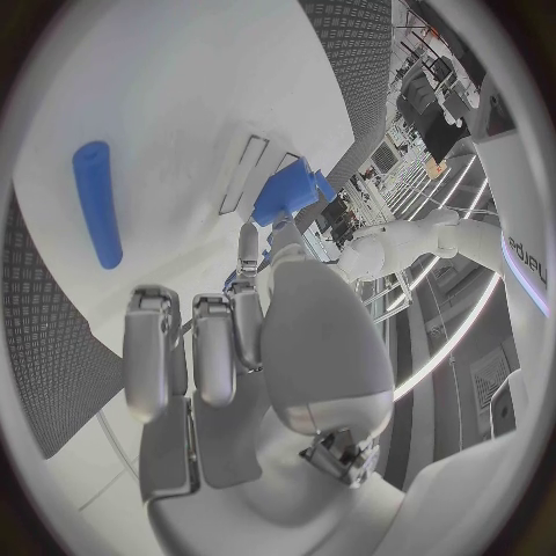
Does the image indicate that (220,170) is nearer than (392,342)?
Yes

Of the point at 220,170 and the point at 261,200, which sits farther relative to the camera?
the point at 261,200

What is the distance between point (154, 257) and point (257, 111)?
11.1cm

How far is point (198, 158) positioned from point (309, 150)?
0.456 feet

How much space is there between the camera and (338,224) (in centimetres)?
177.7

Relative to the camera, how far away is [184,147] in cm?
6.1

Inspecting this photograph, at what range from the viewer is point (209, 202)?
0.11 meters

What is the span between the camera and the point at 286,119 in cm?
9.6

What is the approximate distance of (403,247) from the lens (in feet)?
0.98

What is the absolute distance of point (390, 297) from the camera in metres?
2.75

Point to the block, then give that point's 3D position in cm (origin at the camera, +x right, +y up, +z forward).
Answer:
[286, 190], at (1.1, 5.6, 11.8)

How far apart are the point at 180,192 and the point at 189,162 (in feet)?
0.06

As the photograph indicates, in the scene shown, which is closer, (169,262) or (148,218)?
(148,218)

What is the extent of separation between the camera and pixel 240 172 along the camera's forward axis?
101mm

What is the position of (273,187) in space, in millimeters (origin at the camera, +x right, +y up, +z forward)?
(1, 60, 121)

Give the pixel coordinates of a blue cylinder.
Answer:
[97, 203]

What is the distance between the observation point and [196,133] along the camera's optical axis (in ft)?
0.20

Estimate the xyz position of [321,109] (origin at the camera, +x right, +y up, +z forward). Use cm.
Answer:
(4.5, 12.5, 10.8)

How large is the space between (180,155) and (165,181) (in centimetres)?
1.4
